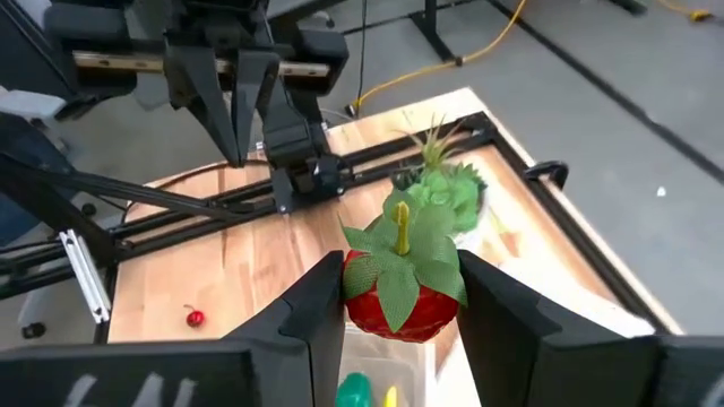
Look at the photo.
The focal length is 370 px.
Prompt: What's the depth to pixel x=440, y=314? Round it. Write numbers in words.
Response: nine centimetres

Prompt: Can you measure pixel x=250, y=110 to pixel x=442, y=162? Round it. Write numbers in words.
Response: thirty centimetres

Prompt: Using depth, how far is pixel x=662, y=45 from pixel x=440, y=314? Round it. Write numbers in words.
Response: three hundred seventeen centimetres

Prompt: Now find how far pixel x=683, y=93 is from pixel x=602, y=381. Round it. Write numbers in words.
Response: two hundred seventy-six centimetres

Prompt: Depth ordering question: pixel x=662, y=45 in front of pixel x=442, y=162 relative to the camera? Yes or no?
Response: no

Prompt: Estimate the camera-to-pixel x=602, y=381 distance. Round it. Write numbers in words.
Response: five centimetres

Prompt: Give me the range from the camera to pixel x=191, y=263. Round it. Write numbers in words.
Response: sixty-three centimetres

